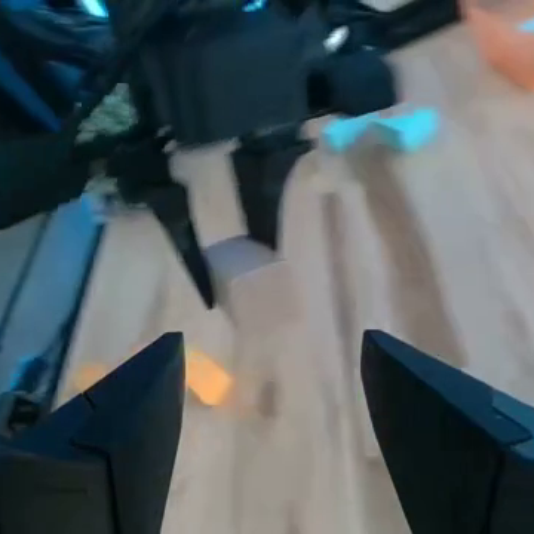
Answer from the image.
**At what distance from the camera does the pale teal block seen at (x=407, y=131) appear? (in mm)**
481 mm

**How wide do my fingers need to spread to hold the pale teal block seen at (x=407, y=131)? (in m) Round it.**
0.04 m

